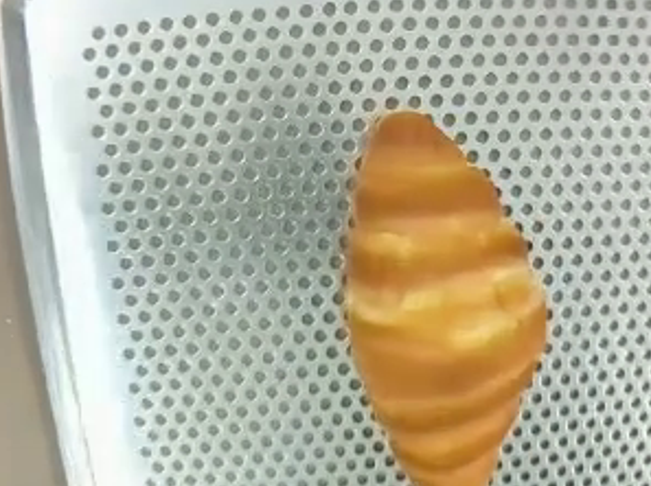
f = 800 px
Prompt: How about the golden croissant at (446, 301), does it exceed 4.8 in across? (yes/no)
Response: No

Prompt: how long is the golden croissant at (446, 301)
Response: 5.1 in

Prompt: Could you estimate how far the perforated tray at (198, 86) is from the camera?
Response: 10.5 in

